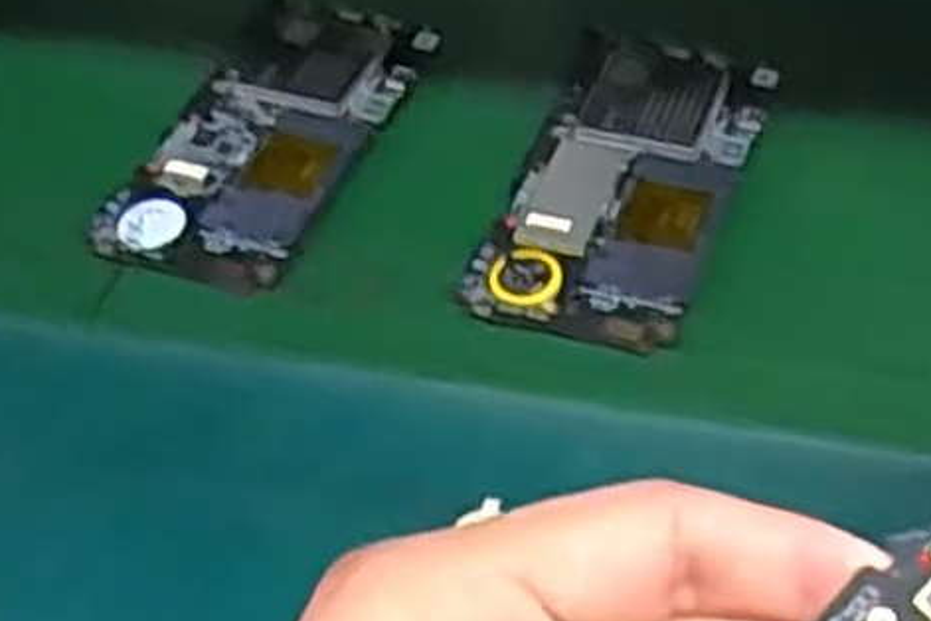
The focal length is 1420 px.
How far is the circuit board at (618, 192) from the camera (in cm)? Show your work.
Edge pixels: (678, 44), (558, 333)
Actual size ≈ 9.5 cm
Size in the image = sqrt((678 - 558)^2 + (333 - 44)^2) = 313 px
Depth = focal length * actual size / size in the image = 1420 * 9.5 / 313 = 43.1 cm
